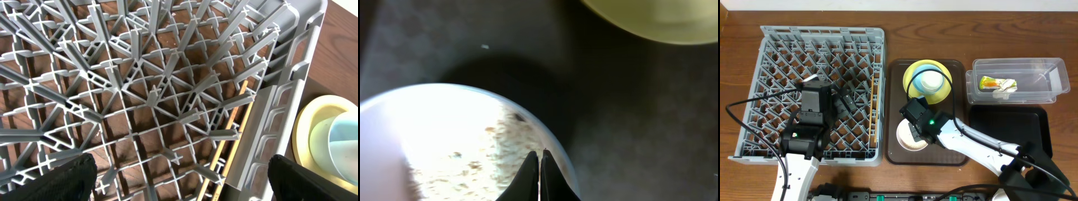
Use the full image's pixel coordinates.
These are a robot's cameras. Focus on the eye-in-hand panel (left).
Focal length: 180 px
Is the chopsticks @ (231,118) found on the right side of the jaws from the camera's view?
yep

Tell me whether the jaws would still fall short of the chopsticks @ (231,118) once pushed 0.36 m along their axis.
nope

